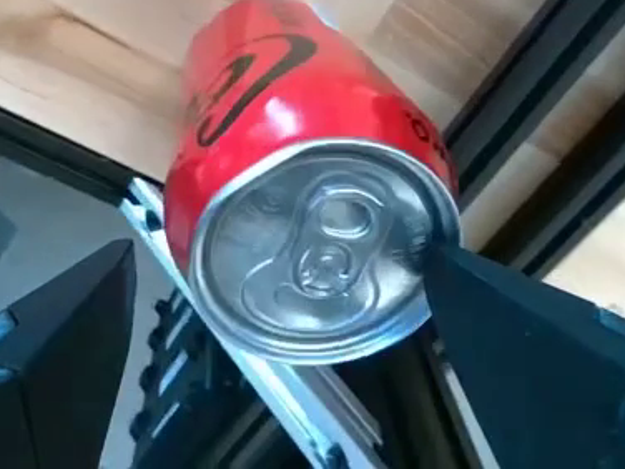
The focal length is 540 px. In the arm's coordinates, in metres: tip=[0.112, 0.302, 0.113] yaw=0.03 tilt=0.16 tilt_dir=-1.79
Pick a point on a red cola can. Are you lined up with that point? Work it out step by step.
Red cola can: at (311, 208)
Spot straight below the gripper: (295, 260)
Gap right in the image ≈ 0.002 m
Gap up in the image ≈ 0.011 m
Image right, in the arm's axes = (cos(yaw), sin(yaw)) = (cos(0.03), sin(0.03)) = (1.000, 0.030)
Image up, in the arm's axes = (-sin(yaw), cos(yaw)) = (-0.030, 1.000)
Move = gap right · image right + gap up · image up = 0.002 · (1.000, 0.030) + 0.011 · (-0.030, 1.000) = (0.002, 0.011) m
New position = tip + move = (0.112, 0.302) + (0.002, 0.011) = (0.114, 0.313) m
Distance to move = √(0.002² + 0.011²) = 0.011 m
Lined up (within 0.02 m)? 0.011 < 0.02, so yes
